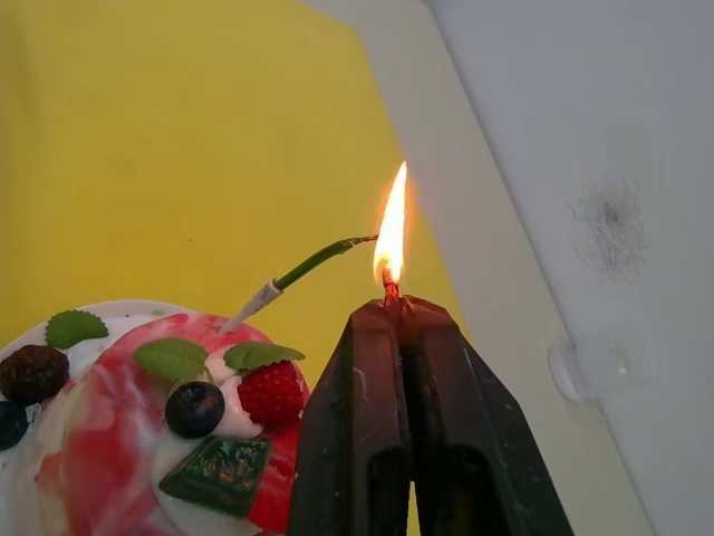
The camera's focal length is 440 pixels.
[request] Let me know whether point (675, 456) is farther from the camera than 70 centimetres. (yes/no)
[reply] No.
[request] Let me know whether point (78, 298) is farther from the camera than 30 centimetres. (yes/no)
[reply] No.
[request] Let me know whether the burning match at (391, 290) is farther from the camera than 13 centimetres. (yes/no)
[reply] No.
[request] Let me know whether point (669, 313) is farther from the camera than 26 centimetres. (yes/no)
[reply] Yes.
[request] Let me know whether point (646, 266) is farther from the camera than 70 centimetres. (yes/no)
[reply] No.
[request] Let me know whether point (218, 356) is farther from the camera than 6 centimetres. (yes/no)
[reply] Yes.
